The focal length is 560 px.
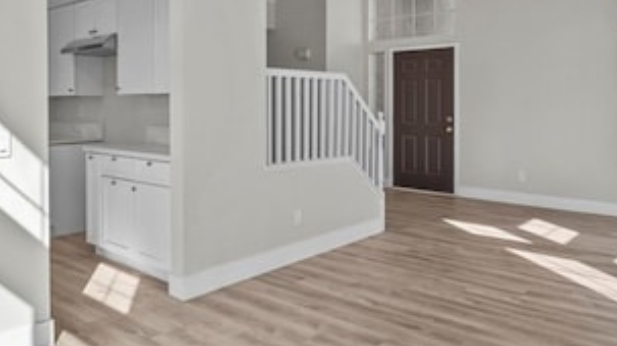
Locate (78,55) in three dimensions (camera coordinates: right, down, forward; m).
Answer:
(-2.28, -1.15, 5.15)

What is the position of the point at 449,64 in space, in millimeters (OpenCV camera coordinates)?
(1821, -1483, 7573)

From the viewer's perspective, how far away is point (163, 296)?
3.55 meters

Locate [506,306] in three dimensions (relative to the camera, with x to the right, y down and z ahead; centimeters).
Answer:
(115, 77, 364)

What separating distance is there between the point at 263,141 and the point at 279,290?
102 centimetres

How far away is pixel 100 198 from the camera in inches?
168

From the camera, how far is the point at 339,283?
3.91 m

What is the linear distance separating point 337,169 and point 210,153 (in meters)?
1.44

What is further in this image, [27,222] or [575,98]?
[575,98]

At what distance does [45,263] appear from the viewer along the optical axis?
2.72m

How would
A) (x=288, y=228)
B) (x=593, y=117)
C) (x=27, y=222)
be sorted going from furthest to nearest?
(x=593, y=117), (x=288, y=228), (x=27, y=222)

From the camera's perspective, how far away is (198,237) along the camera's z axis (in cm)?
357

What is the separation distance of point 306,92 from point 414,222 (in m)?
2.18

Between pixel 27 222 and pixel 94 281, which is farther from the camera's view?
pixel 94 281

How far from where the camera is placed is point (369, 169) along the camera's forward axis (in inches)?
208

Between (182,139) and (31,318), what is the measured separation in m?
1.30

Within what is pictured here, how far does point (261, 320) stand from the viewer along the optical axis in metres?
3.23

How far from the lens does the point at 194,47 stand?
3393 millimetres

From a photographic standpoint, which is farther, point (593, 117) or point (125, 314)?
point (593, 117)

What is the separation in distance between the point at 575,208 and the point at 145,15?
5.28m

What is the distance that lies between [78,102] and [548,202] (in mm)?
5445

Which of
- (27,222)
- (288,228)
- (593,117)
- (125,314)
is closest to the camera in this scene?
(27,222)

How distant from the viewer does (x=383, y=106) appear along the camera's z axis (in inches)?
326
